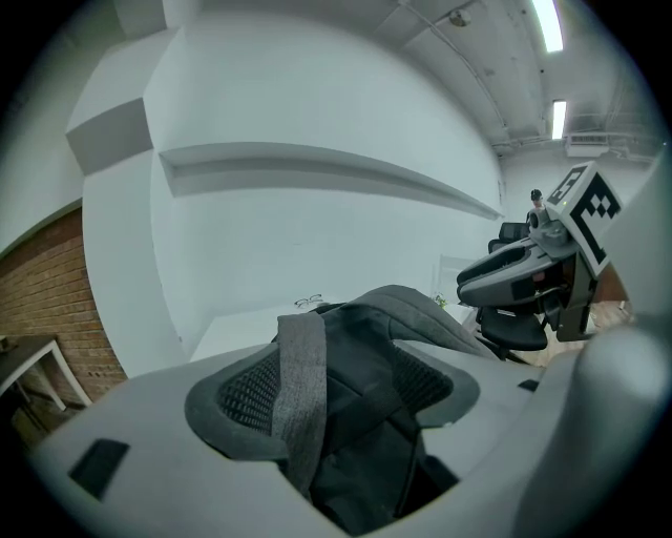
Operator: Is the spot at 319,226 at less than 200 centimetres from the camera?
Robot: Yep
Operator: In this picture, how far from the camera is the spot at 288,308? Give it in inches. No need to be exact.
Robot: 30 inches
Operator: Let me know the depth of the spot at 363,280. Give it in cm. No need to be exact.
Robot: 105 centimetres
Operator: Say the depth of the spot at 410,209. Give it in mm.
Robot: 1137 millimetres
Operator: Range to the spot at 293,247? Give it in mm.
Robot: 808 millimetres
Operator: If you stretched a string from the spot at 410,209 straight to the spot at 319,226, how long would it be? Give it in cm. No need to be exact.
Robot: 76 centimetres
